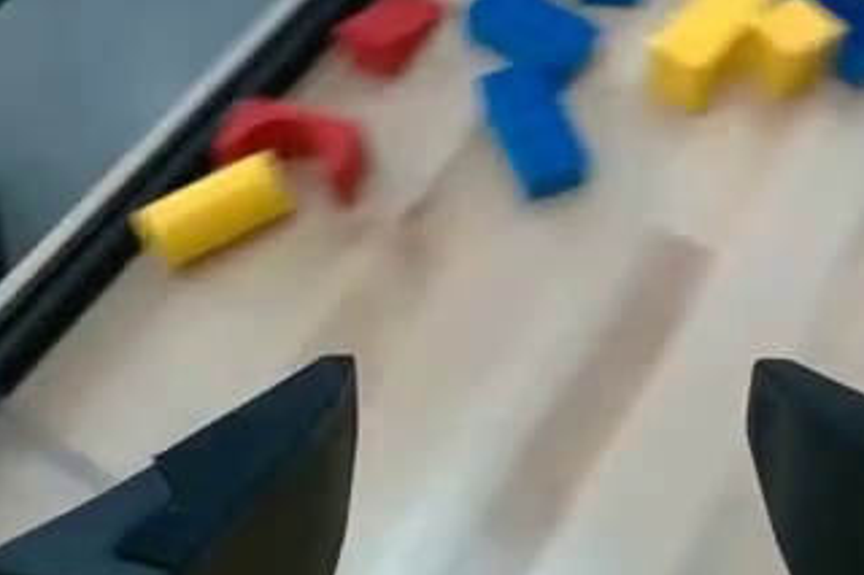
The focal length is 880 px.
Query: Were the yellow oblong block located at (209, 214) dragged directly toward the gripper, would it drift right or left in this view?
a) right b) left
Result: a
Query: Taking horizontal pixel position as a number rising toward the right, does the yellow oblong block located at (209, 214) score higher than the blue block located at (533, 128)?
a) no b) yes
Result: a
